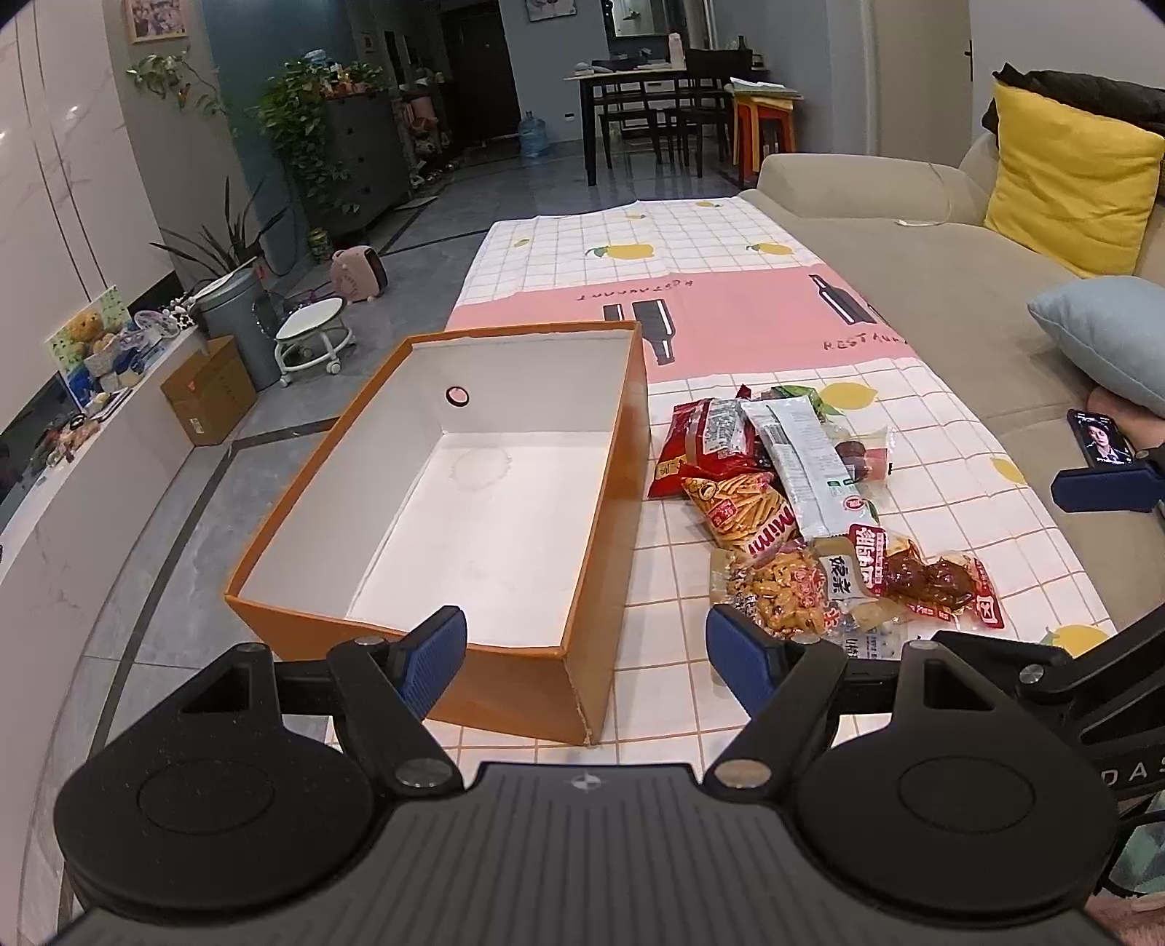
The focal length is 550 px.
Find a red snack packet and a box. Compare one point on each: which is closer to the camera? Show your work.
Red snack packet: at (710, 442), depth ≈ 41.6 cm
Box: at (208, 392), depth ≈ 132.9 cm
Comparison: 41.6 < 132.9
Answer: red snack packet
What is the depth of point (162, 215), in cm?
140.2
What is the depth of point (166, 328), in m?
1.38
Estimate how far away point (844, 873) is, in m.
0.04
